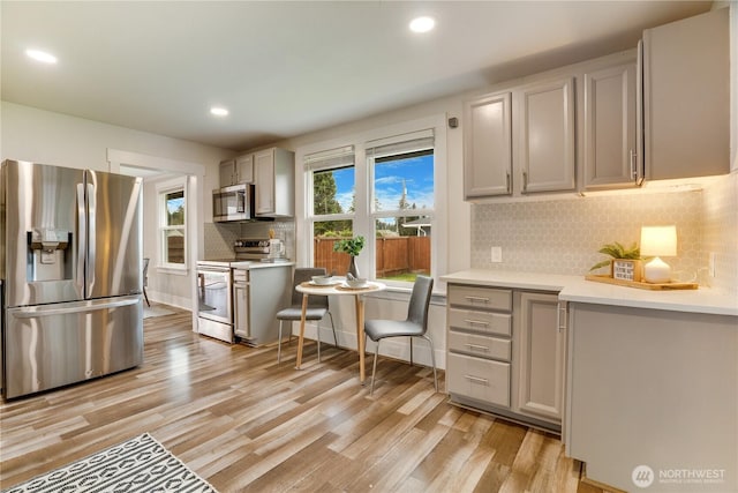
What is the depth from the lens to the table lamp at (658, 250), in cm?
188.0
